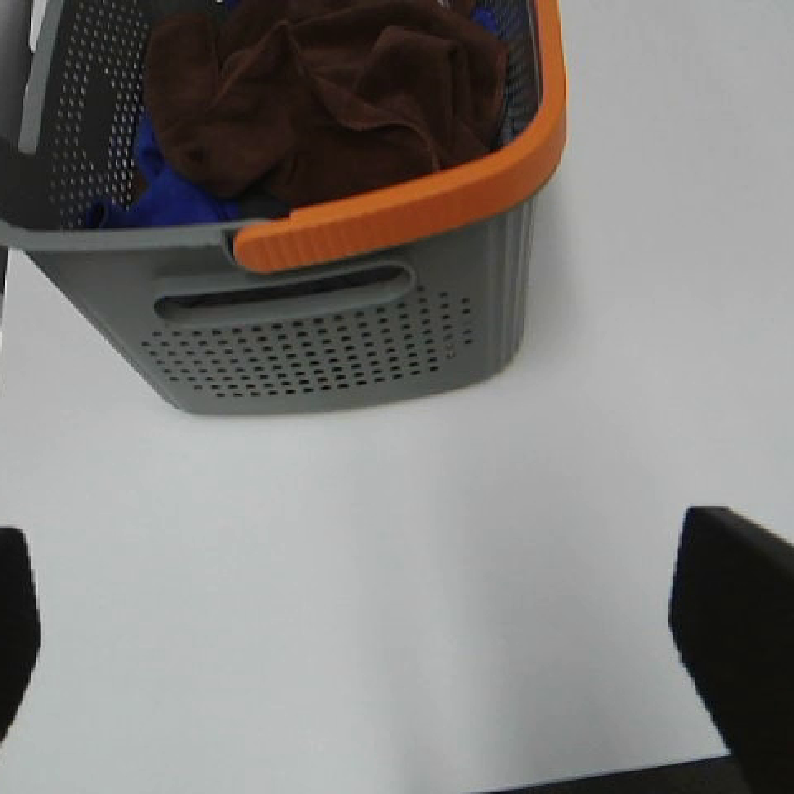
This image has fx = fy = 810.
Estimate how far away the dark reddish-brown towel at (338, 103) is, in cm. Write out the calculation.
Real span ≈ 23.5 cm
Opposite edges: (146, 103), (502, 103)
Span in pixels = 502 − 146 = 356 px
Distance from the camera = focal length × real span / span in pixels = 810 × 23.5 / 356 = 53.5 cm
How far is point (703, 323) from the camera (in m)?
0.479
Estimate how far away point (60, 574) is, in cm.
47.1
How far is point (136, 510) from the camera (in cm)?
48.3
